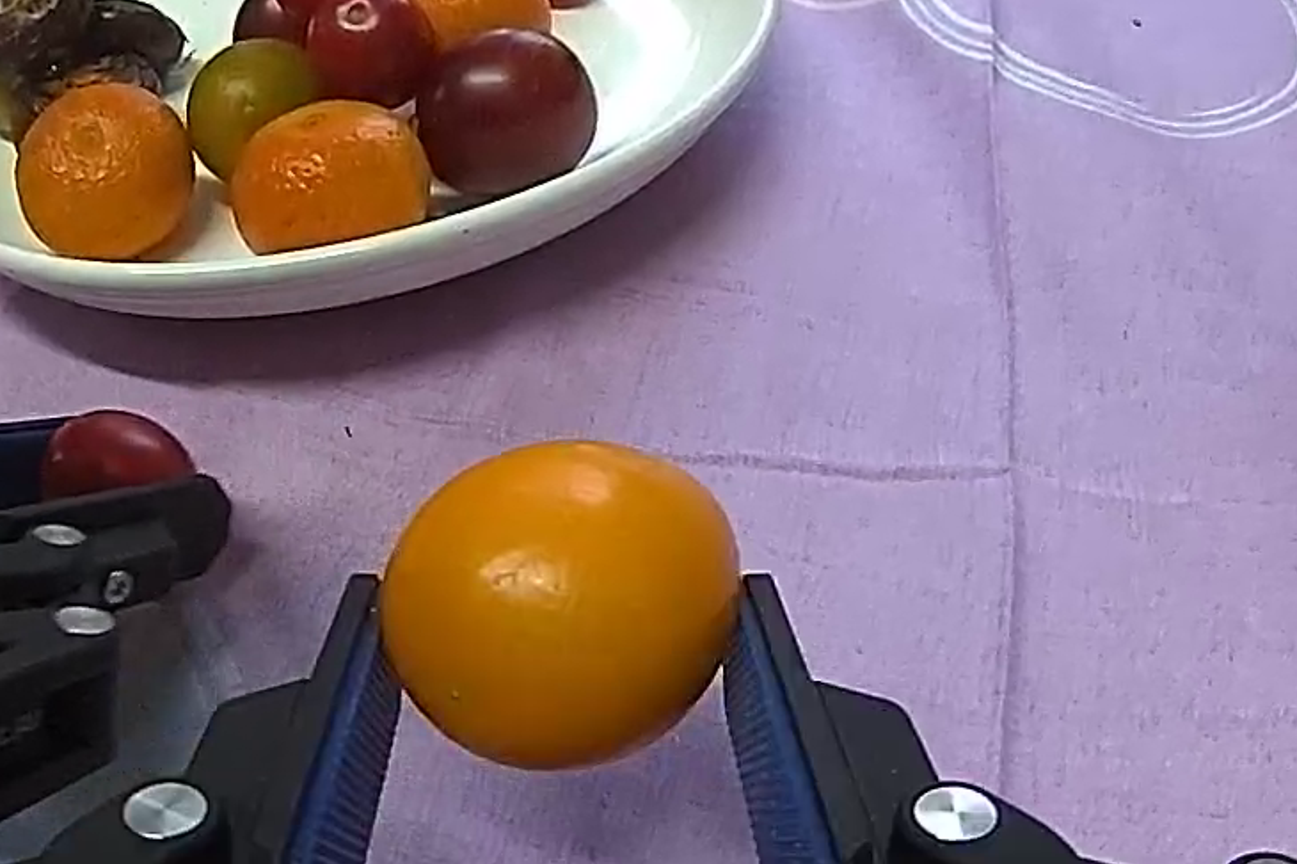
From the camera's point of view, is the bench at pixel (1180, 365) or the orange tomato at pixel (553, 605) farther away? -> The bench.
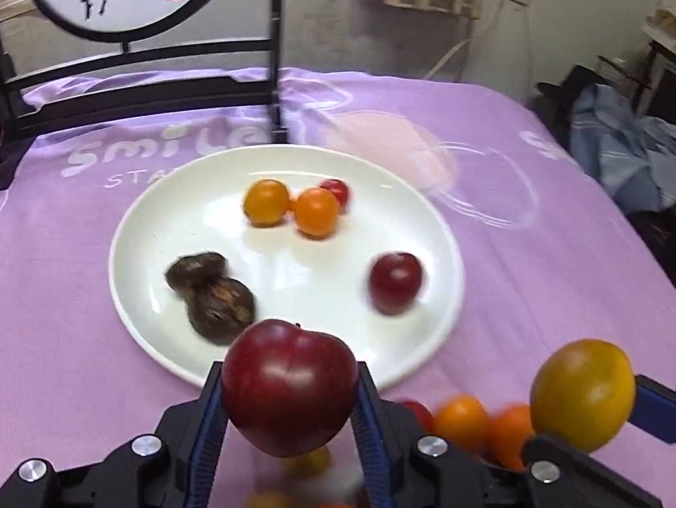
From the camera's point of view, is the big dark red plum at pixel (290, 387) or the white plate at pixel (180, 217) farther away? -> The white plate.
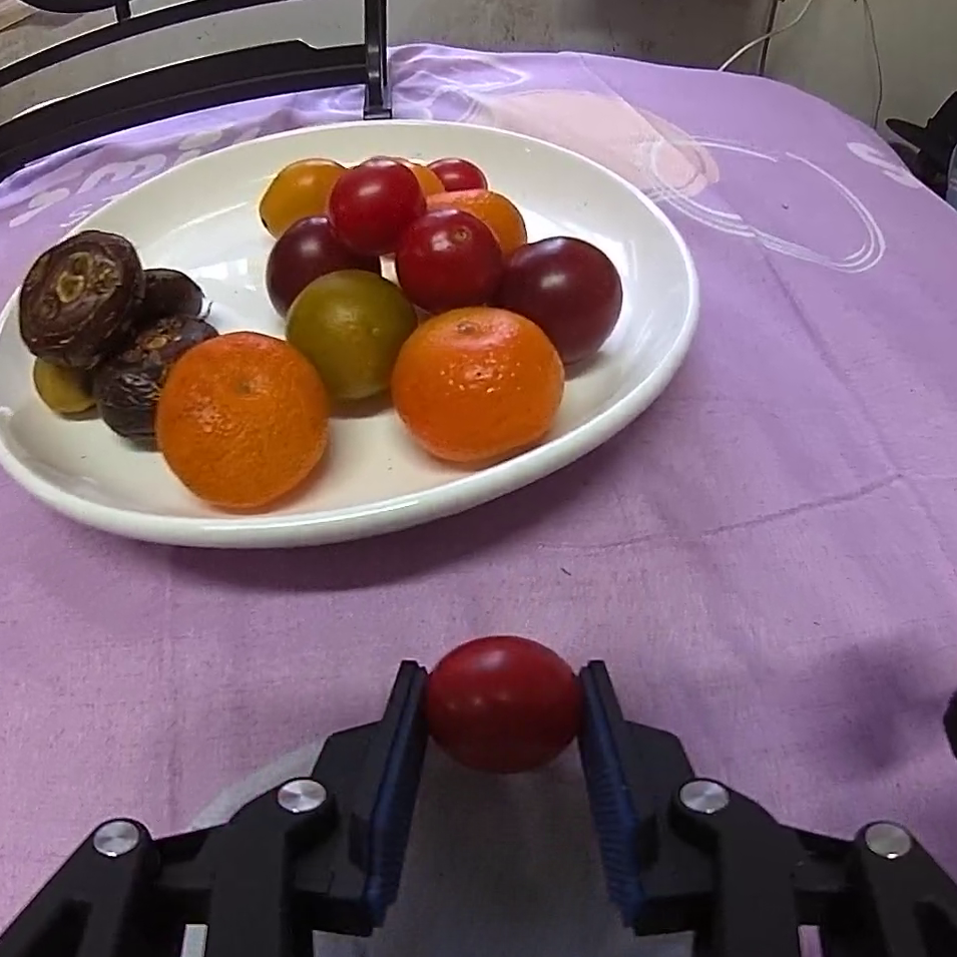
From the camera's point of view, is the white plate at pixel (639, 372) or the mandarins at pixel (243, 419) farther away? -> The white plate.
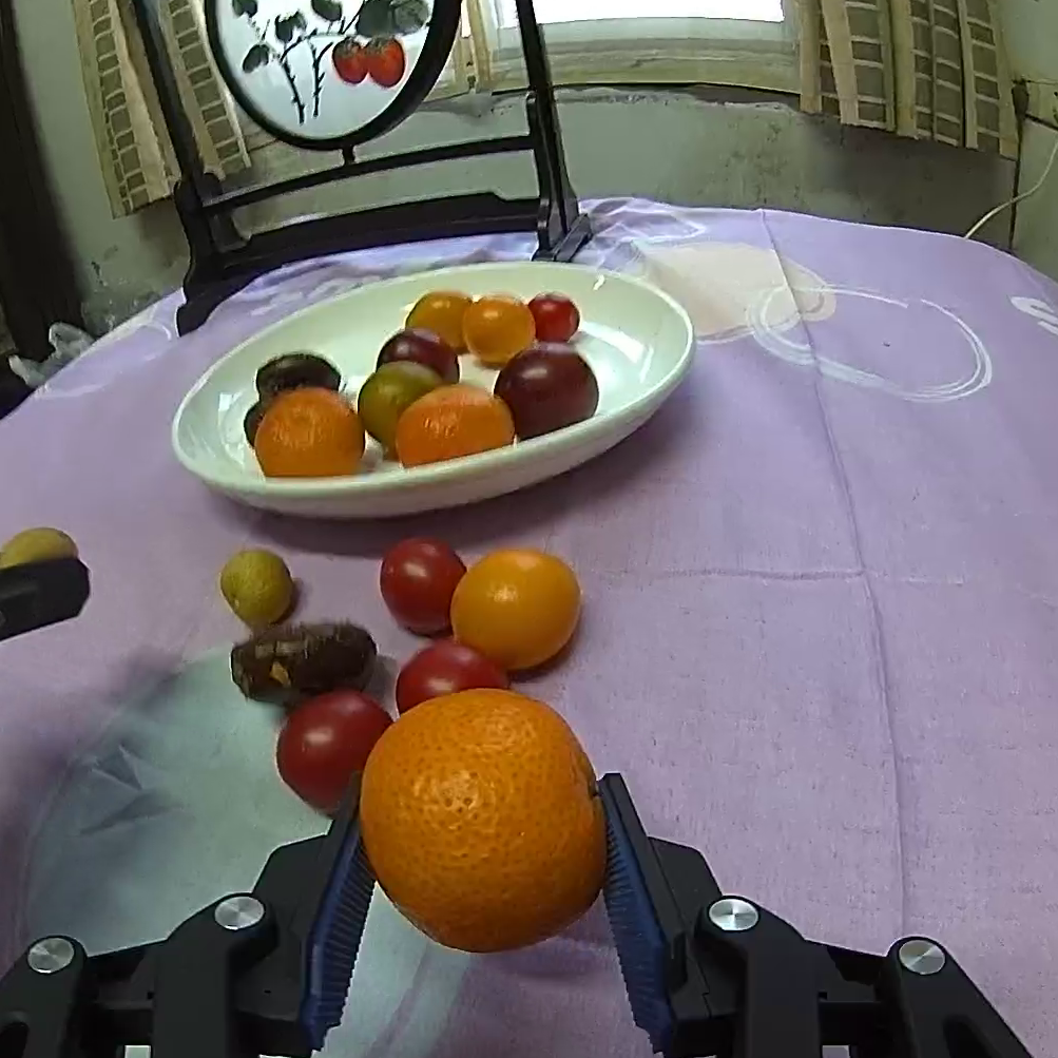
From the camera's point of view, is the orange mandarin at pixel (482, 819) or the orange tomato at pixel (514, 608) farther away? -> The orange tomato.
